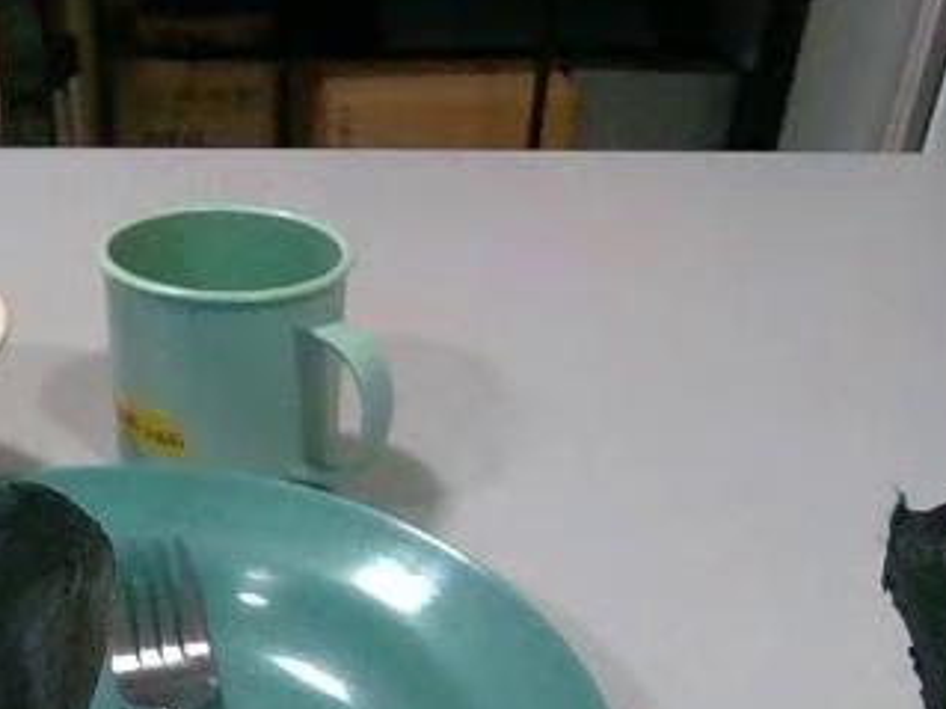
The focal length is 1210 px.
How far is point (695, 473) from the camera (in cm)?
41.6
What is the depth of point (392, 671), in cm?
29.1
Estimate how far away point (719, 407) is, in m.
0.464
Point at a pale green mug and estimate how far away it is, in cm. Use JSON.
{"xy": [232, 339], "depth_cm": 34.1}
